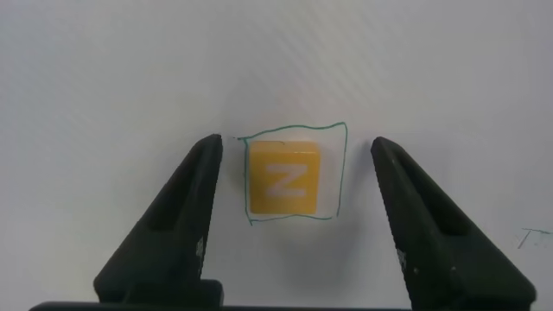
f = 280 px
grip width for the block (meters): 0.034
viewer distance to the block (meters): 0.132
